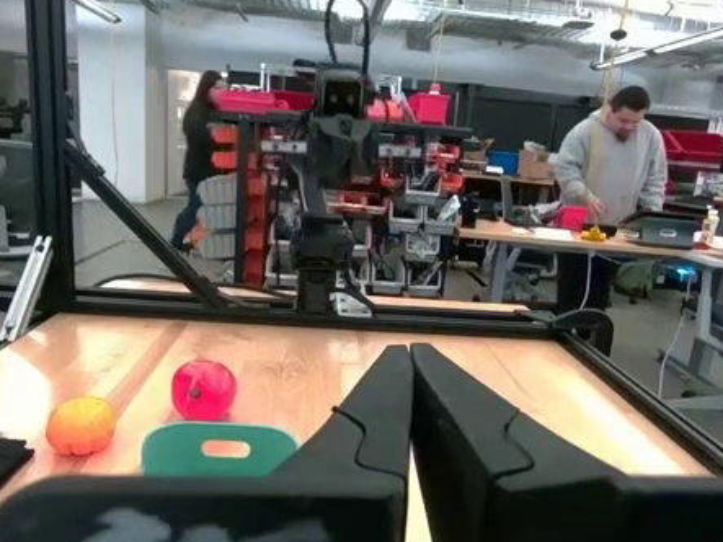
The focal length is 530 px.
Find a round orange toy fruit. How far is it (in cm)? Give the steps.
Location: (82, 420)
Edges: (81, 397), (81, 454)
Size in the image = 454 − 397 = 57 px
Real size ≈ 4.5 cm
Depth = focal length × real size / size in the image = 530 × 4.5 / 57 = 41.8 cm
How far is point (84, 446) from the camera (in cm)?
41.3
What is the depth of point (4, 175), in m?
2.865
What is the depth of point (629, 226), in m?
2.494
